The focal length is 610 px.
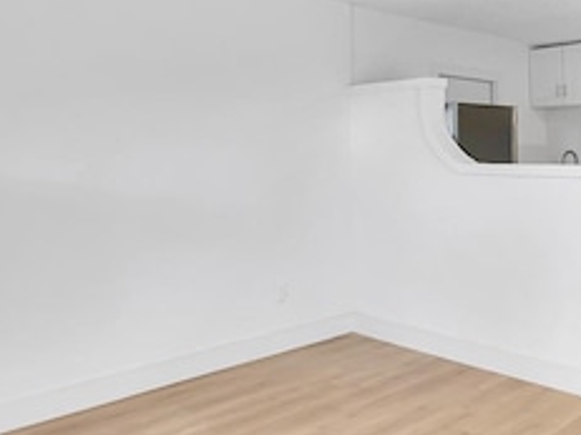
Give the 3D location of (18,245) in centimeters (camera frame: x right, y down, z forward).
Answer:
(-125, 10, 325)

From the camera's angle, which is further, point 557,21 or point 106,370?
point 557,21

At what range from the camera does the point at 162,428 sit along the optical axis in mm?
3195

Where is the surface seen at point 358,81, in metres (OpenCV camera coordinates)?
(0.54, -1.03, 4.42)

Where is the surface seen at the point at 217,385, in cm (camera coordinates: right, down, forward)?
(-35, 92, 368)

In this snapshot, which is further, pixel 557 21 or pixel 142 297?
pixel 557 21

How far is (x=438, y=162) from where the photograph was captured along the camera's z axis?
3.84m

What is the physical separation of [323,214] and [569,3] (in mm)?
2340

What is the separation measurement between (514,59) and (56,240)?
4.36 m

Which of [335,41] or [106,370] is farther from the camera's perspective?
[335,41]

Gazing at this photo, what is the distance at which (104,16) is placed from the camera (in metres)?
3.35

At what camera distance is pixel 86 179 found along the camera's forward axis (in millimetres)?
3395

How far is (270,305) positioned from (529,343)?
1.66 m

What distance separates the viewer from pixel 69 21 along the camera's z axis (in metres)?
3.26

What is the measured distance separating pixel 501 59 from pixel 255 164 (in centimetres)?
292

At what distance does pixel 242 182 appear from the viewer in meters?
3.92

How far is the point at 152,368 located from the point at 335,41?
2414 millimetres

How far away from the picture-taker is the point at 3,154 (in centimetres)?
317

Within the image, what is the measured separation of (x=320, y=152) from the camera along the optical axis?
4277 mm

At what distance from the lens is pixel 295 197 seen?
165 inches

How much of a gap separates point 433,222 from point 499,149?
72.4 inches
